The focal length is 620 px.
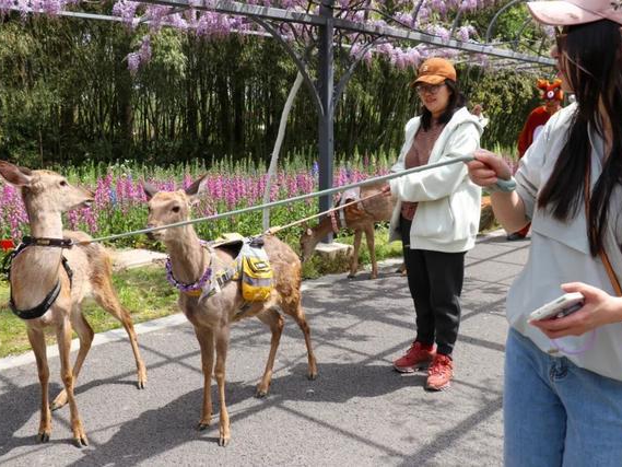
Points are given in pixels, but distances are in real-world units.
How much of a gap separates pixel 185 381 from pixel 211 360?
769 mm

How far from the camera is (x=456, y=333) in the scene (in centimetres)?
408

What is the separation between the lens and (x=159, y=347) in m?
4.80

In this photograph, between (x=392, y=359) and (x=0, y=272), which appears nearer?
(x=392, y=359)

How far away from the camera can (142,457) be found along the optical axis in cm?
323

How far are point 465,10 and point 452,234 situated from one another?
6.37 m

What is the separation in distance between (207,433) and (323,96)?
4661 millimetres

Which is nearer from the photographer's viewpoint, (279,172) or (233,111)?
(279,172)

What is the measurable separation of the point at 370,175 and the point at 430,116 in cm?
619

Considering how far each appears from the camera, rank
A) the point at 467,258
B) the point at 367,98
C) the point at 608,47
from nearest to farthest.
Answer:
the point at 608,47 < the point at 467,258 < the point at 367,98

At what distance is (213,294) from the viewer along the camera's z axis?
135 inches

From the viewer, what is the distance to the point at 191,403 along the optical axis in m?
3.87

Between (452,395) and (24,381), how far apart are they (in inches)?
111

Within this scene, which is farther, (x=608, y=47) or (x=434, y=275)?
(x=434, y=275)

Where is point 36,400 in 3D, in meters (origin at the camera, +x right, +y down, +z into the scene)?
(-1.72, 1.05, 3.89)

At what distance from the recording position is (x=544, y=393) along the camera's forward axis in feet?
5.52

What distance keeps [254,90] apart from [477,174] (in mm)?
12751

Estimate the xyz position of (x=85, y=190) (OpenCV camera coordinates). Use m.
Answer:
(-1.28, -0.24, 3.51)

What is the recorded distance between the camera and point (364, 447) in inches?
131

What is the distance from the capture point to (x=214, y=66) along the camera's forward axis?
43.8ft

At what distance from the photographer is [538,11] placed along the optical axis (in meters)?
1.60

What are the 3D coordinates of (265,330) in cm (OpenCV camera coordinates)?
(-39, 83, 529)

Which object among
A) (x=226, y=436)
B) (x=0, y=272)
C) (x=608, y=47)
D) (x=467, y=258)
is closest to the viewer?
(x=608, y=47)
